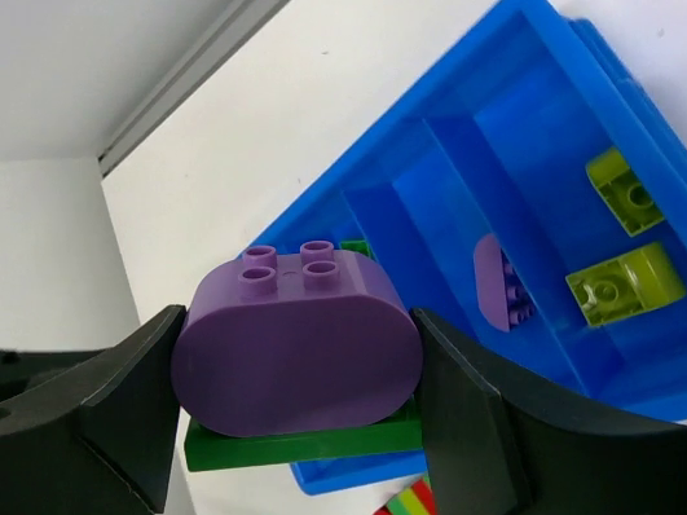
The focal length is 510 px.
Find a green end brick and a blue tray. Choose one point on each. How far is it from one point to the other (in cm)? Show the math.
Green end brick: pixel (634, 284), depth ≈ 26.7 cm
Blue tray: pixel (483, 149), depth ≈ 32.2 cm
Difference across the image ≈ 10.2 cm
Depth difference = 32.2 - 26.7 = 5.5 cm
Total distance = sqrt(difference across the image^2 + depth difference^2) = sqrt(10.2^2 + 5.5^2) = 11.6 cm
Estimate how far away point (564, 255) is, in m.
0.310
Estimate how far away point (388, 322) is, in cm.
11.8
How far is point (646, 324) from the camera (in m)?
0.285
